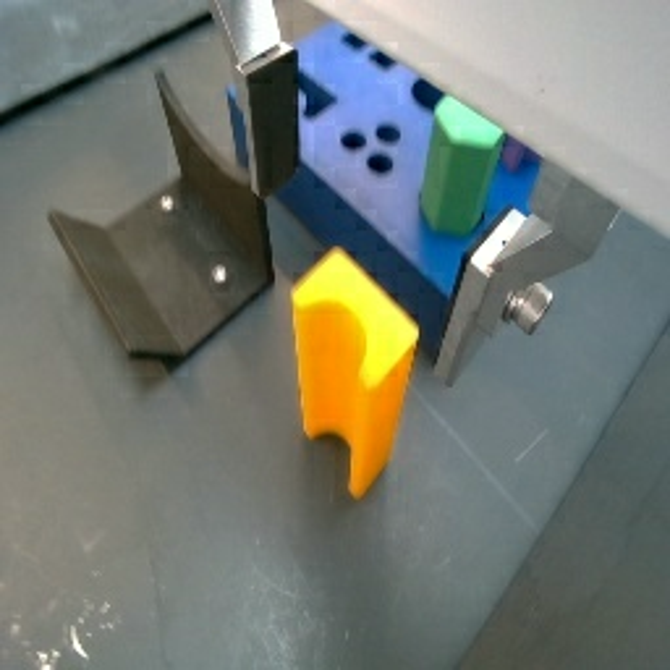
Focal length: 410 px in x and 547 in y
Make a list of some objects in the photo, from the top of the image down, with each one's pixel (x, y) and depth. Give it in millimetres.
1. blue board with holes: [365, 113], 309 mm
2. green hexagonal block: [464, 150], 219 mm
3. purple block: [514, 150], 275 mm
4. black metal bracket: [179, 265], 303 mm
5. yellow plastic block: [354, 349], 184 mm

